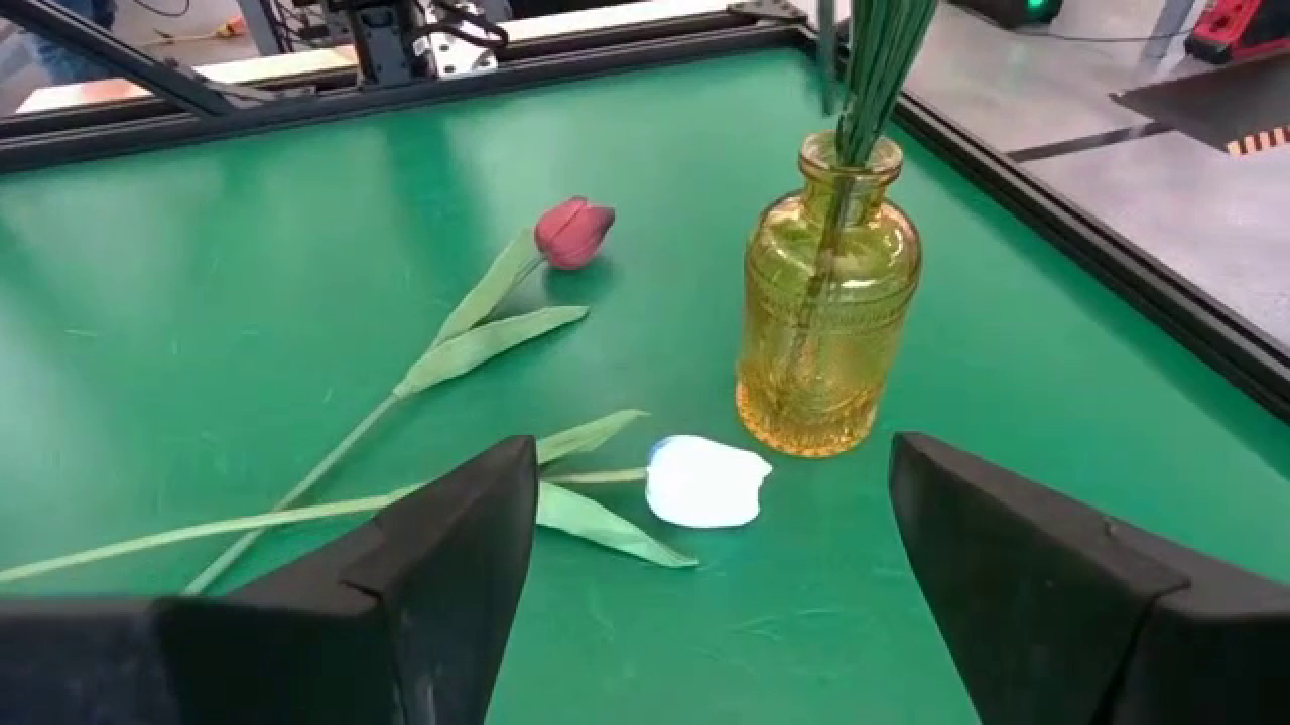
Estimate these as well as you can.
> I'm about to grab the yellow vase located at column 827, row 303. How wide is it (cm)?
5.8
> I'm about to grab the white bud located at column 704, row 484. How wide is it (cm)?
4.6
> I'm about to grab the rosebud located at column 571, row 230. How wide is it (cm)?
3.6
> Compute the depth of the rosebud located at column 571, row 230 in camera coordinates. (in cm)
36.1
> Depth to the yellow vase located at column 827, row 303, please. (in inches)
8.9
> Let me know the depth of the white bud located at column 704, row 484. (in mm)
252
